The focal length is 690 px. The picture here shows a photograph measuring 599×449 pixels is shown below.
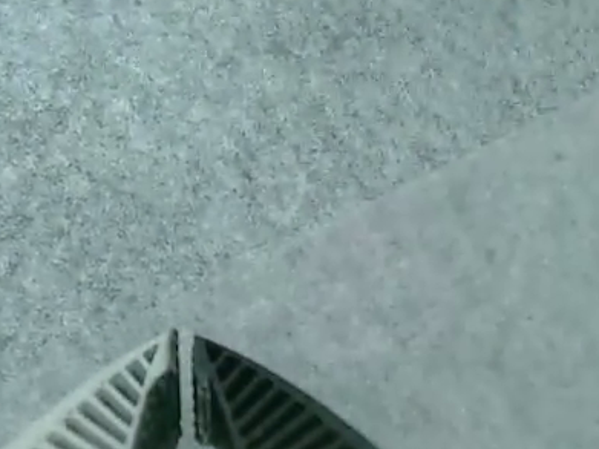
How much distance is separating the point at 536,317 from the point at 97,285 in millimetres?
175

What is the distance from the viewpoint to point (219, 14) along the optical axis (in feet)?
0.877

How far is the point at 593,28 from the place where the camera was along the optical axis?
0.362 metres

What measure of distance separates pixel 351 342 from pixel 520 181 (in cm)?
11.3

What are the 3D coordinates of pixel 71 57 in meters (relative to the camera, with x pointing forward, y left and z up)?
(0.234, 0.078, 0.058)

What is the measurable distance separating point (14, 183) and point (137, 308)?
0.055 metres

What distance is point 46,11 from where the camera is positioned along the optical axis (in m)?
0.235

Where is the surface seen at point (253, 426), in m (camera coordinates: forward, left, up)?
(0.106, 0.007, -0.031)

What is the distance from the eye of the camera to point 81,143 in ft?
0.741

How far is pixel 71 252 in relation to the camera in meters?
0.213

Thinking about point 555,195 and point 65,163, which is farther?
point 555,195

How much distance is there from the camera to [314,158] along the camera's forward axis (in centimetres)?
26.5

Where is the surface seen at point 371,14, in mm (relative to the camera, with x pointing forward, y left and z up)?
(302, -30, 89)

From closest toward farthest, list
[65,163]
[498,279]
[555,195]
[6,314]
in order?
[6,314]
[65,163]
[498,279]
[555,195]

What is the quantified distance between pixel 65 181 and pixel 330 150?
10.2cm

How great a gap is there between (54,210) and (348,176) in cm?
11.2

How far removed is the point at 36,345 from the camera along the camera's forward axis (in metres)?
0.200

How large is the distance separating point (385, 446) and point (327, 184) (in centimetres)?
9.6

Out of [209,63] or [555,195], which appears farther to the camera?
[555,195]

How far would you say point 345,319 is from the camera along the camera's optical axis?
248 millimetres

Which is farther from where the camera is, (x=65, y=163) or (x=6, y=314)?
(x=65, y=163)

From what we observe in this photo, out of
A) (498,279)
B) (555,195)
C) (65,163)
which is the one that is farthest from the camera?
(555,195)

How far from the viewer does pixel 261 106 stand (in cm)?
26.2
